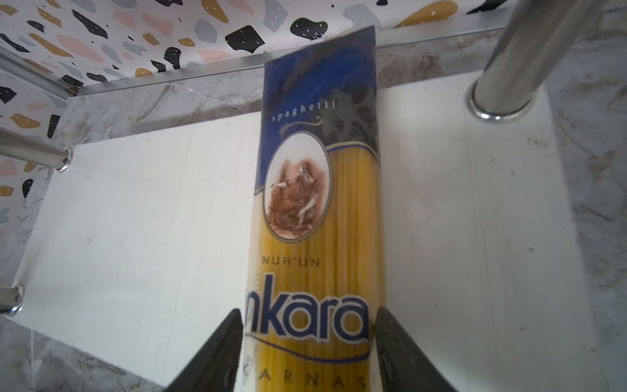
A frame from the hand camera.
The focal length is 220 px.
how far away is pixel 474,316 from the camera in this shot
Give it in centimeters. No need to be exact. Pixel 474,316 sits about 10 centimeters away.
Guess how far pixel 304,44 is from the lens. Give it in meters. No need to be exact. Around 0.30 meters.
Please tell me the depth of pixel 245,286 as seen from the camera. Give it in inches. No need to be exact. 6 inches from the camera.
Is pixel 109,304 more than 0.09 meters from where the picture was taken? yep
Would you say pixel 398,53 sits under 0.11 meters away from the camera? nope
